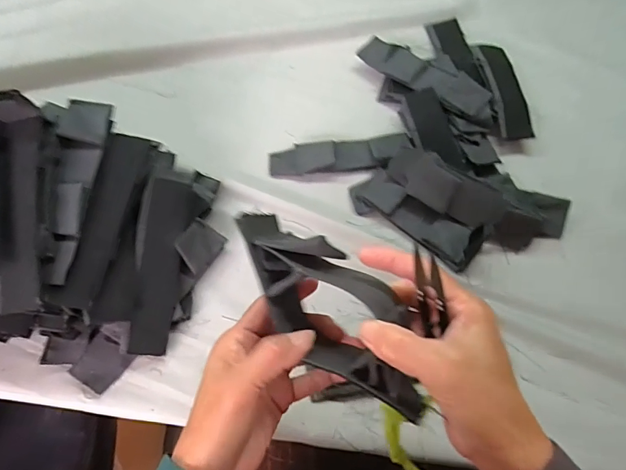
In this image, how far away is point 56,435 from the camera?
81.7 centimetres

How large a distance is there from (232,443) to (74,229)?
283mm

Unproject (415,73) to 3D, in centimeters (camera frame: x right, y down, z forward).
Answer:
(13.8, -21.6, 56.6)

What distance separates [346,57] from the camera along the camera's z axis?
2.090 ft

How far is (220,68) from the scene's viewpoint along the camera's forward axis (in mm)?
655

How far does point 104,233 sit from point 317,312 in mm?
249

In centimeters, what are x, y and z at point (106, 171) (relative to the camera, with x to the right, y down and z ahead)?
(-21.0, -6.6, 46.2)

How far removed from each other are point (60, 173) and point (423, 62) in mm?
450

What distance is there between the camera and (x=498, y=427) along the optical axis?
0.220m

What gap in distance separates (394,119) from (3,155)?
438mm

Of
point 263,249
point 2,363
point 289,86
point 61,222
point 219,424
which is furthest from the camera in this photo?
point 289,86

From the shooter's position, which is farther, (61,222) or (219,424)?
(61,222)

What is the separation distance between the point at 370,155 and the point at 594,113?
0.328 m

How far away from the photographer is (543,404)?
1.353 feet

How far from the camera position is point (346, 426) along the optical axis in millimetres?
414

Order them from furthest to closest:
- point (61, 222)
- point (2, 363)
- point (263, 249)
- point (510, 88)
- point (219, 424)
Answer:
point (510, 88) → point (2, 363) → point (61, 222) → point (263, 249) → point (219, 424)

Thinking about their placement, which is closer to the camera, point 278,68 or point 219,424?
point 219,424

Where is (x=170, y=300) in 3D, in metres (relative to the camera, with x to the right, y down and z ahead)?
(-0.148, 0.068, 0.466)

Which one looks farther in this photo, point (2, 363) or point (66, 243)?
point (2, 363)

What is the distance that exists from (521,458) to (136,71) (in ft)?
2.150

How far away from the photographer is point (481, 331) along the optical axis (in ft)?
0.800

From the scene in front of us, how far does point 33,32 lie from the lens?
0.766 m

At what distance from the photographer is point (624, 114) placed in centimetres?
56.0
